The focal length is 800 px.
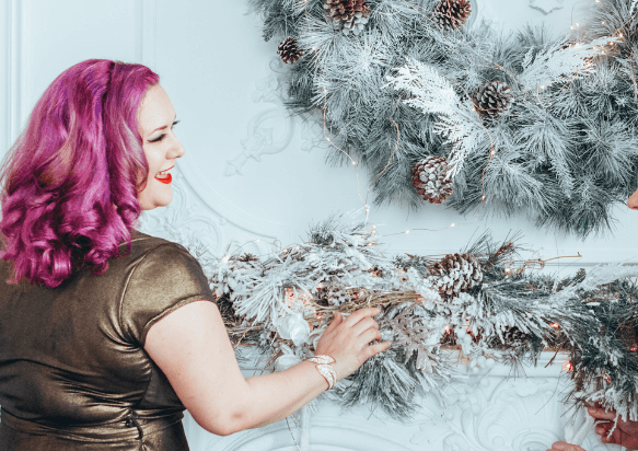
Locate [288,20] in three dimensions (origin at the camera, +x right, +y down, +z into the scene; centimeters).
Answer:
(-7, -50, 192)

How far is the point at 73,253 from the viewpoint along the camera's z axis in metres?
1.25

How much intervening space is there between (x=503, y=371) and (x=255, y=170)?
0.80 meters

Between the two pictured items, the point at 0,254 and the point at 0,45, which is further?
the point at 0,45

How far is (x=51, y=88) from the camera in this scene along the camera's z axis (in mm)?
1284

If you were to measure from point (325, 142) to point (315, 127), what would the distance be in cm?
5

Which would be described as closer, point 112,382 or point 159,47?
point 112,382

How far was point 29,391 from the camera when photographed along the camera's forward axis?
4.24 feet

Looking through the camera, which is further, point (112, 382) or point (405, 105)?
point (405, 105)

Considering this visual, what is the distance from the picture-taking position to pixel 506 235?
1891 millimetres

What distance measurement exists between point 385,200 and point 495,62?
16.4 inches

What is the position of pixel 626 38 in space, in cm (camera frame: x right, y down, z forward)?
(70, -43, 174)

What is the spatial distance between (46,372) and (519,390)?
919mm

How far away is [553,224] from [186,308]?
996 millimetres

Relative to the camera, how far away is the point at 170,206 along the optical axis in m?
2.05

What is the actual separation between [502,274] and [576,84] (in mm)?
510

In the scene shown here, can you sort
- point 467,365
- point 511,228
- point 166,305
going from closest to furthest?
point 166,305, point 467,365, point 511,228

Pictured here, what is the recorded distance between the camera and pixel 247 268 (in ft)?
5.48

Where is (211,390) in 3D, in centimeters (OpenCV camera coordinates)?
(-16, 24, 122)

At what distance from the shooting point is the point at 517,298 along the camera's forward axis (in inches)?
61.0

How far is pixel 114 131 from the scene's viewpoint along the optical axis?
1.27m

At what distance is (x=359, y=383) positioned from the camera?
5.41ft

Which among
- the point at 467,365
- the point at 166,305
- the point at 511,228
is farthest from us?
the point at 511,228
